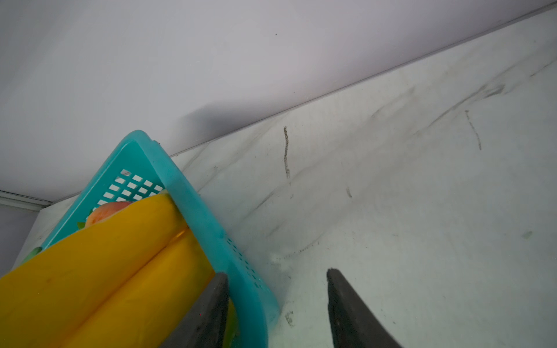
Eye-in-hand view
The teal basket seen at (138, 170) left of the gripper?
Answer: Yes.
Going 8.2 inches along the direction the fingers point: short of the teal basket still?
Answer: No.
